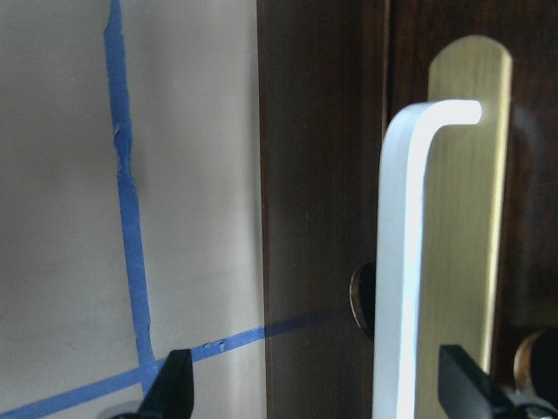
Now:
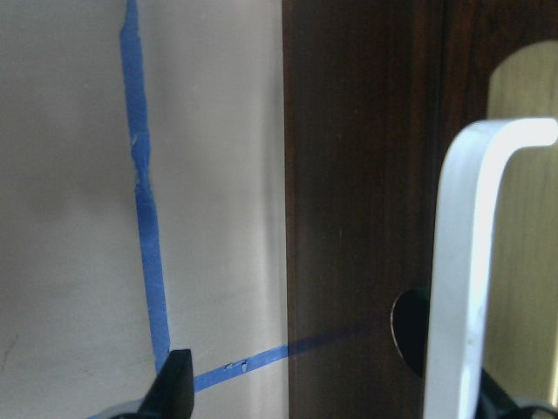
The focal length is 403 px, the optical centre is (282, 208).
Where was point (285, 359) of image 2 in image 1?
[262, 340]
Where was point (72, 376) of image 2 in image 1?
[57, 349]
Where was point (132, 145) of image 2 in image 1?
[114, 134]
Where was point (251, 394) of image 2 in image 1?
[229, 373]
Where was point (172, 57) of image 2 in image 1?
[152, 54]
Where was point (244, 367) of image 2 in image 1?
[222, 346]
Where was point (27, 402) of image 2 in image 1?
[14, 373]
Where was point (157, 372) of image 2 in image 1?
[138, 348]
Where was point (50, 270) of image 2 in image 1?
[37, 248]
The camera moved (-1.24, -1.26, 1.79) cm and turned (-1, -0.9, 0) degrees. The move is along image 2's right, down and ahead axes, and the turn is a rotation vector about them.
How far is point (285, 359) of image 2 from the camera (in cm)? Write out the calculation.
Same point in image 1: (262, 340)
Lens distortion: small
With the camera's turn undone = (262, 340) rotated by (1, 0.9, 0) degrees = (268, 332)
Shift in y = 332 - 359 = -27 px
Pixels from centre = 332 - 208 = 124 px
Depth = (focal length * move down - pixels from centre * move ahead) / shift = (403 * (-1.26) - 124 * 1.79) / (-27) = (-507.78 - 221.96) / (-27) = -729.74 / (-27) = 27.0 cm
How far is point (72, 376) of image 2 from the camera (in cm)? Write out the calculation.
Same point in image 1: (57, 349)
Lens distortion: small
With the camera's turn undone = (57, 349) rotated by (1, 0.9, 0) degrees = (67, 340)
Shift in y = 340 - 376 = -36 px
Pixels from centre = 340 - 208 = 132 px
Depth = (focal length * move down - pixels from centre * move ahead) / shift = (403 * (-1.26) - 132 * 1.79) / (-36) = (-507.78 - 236.28) / (-36) = -744.06 / (-36) = 20.7 cm
